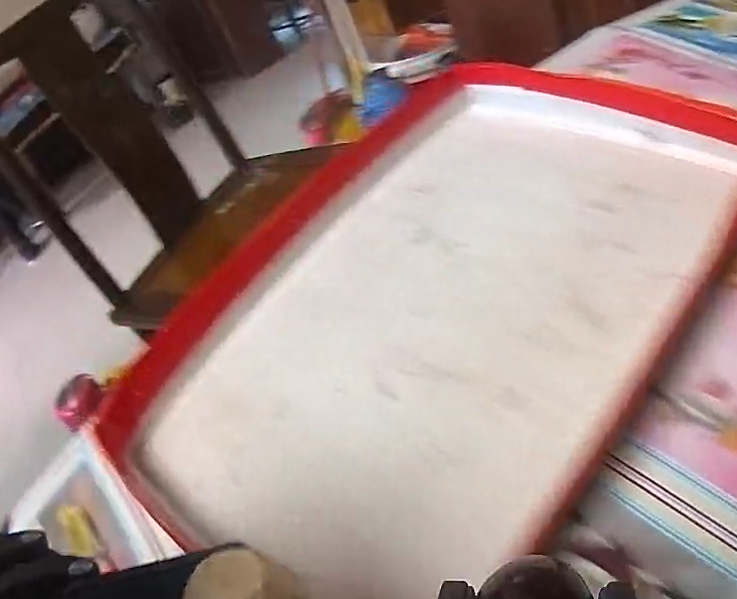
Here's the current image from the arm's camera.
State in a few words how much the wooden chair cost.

Can't tell from the photo.

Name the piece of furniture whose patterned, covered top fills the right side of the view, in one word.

Table

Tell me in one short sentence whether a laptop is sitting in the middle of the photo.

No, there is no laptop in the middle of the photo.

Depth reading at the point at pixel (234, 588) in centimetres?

Depth: 12.9 cm.

